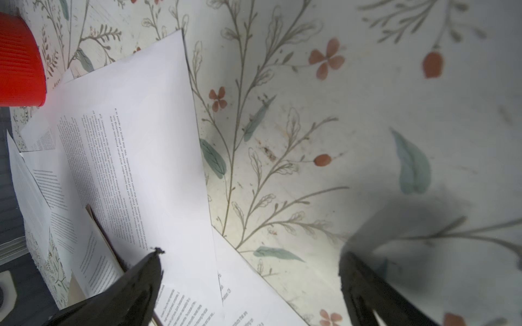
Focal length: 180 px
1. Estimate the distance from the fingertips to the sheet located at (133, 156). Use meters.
0.146
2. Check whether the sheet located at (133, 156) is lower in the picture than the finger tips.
no
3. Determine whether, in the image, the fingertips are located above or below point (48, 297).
above
